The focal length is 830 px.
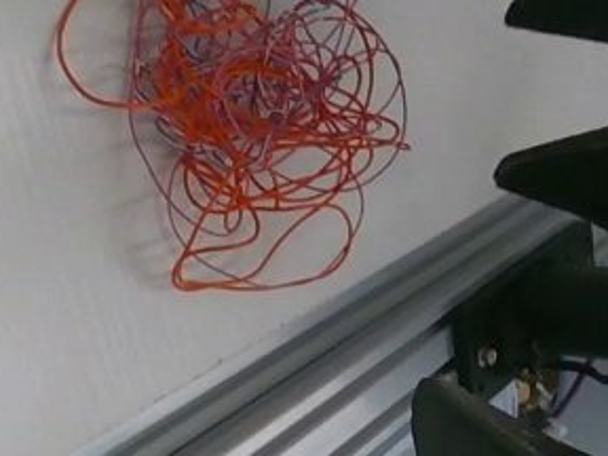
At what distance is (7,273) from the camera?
28.0cm

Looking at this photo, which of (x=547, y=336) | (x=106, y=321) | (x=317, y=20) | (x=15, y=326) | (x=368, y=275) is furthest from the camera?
(x=547, y=336)

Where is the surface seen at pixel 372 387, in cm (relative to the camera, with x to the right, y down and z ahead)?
(3.6, 9.0, 46.7)

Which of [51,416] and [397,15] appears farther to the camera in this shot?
[397,15]

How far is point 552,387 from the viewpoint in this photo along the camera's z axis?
0.612m

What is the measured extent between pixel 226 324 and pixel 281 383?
5.3 centimetres

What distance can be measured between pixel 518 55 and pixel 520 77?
14 mm

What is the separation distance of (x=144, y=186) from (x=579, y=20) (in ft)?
0.593

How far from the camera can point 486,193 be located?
1.827ft

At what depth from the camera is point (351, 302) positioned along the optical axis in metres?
0.445

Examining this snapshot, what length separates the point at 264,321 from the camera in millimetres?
390

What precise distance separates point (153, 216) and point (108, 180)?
2.7 centimetres

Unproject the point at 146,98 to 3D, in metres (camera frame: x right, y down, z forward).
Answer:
(-0.064, -0.051, 0.326)

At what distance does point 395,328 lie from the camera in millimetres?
482

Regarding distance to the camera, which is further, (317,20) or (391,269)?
(391,269)

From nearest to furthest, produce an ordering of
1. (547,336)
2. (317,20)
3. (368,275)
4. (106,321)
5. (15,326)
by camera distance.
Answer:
1. (15,326)
2. (106,321)
3. (317,20)
4. (368,275)
5. (547,336)

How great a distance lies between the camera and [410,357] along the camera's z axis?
49.5 cm

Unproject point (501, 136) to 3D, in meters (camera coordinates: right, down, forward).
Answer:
(0.125, -0.058, 0.569)

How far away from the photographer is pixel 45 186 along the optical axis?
293 mm

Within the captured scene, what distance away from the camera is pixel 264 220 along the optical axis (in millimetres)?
387

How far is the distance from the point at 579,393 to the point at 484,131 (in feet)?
0.882

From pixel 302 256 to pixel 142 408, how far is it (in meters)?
0.119

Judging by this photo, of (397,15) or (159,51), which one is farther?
(397,15)
